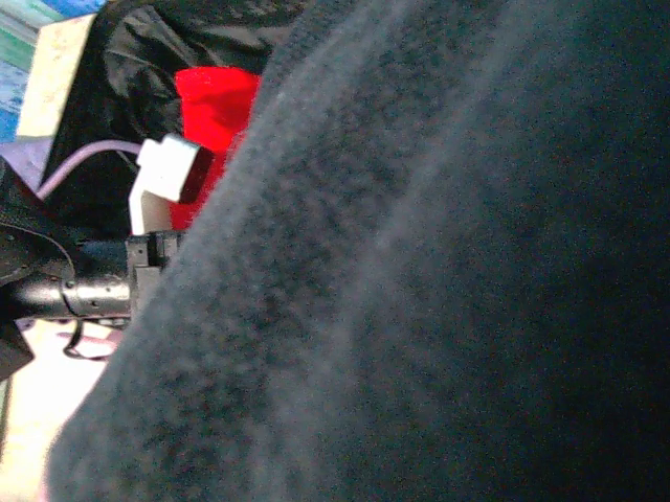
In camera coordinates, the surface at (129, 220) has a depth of 43.5 centimetres.
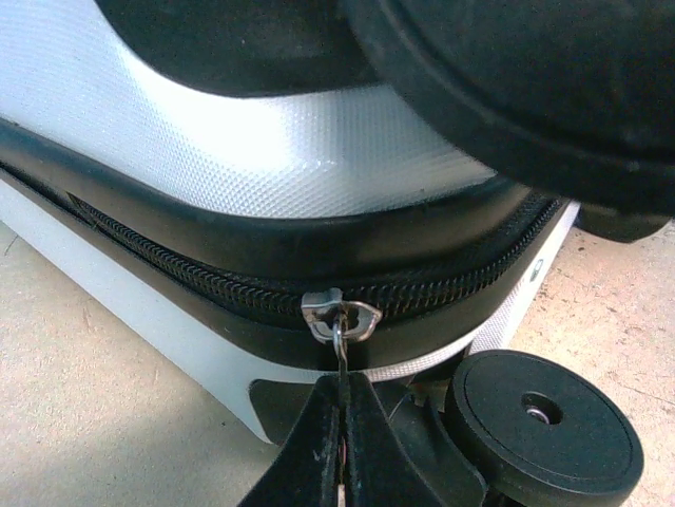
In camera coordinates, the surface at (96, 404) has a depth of 18.4 centimetres.
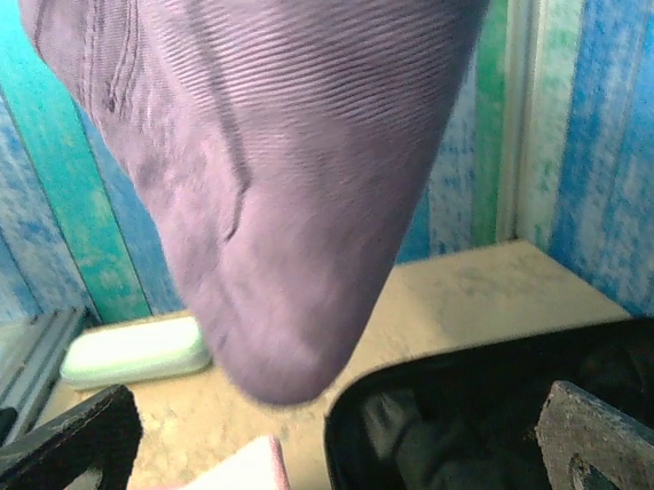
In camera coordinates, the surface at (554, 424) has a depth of 8.9 centimetres.
